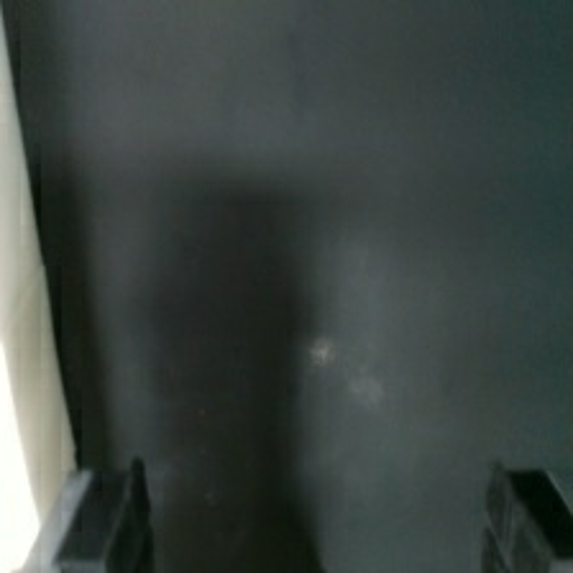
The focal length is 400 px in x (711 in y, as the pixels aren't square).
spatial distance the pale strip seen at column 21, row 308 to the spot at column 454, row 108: 15.6 centimetres
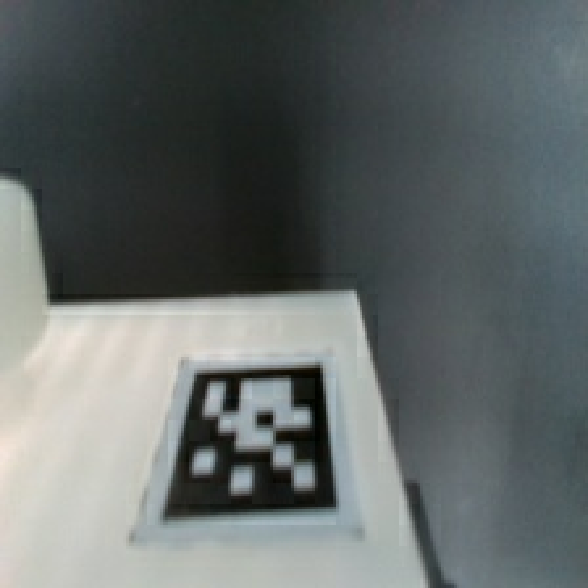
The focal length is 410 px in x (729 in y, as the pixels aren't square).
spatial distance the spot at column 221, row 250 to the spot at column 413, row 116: 4.5 centimetres
